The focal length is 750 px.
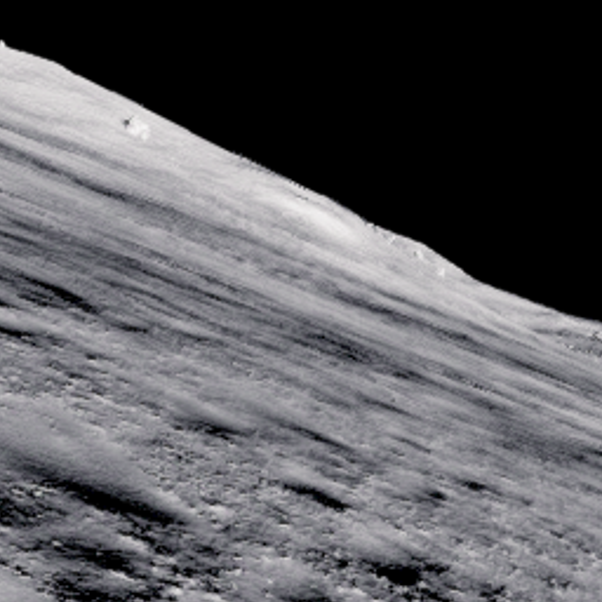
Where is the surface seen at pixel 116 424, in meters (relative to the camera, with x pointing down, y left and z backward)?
(0.99, 1.53, -6.05)

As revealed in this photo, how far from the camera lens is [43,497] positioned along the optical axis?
432 cm

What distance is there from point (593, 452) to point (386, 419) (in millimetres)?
8647

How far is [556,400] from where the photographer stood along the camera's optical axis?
27.9 metres

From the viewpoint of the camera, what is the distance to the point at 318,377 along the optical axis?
12330 mm

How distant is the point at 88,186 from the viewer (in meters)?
34.5

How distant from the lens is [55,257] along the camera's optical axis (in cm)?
1232

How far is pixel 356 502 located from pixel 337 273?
50.3 m

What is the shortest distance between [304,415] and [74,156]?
5066cm

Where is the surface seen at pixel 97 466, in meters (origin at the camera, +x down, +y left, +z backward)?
(1.12, 1.42, -5.10)

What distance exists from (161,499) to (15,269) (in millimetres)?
6056

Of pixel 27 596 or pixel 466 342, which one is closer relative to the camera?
pixel 27 596

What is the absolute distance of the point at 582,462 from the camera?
16019 mm

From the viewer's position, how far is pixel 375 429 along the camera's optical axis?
34.3 feet

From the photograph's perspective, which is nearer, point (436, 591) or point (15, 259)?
point (436, 591)

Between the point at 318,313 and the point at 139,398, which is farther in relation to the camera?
the point at 318,313

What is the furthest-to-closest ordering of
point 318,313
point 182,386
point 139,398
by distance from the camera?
1. point 318,313
2. point 182,386
3. point 139,398

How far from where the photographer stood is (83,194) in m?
29.0

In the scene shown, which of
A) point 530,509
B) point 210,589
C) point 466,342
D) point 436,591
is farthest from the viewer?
point 466,342

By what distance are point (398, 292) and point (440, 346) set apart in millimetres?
40070

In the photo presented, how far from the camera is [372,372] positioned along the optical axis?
15.5 m

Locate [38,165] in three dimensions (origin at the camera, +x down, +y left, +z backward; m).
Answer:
(-6.57, 12.77, -34.45)

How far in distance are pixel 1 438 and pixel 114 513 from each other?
0.94 metres
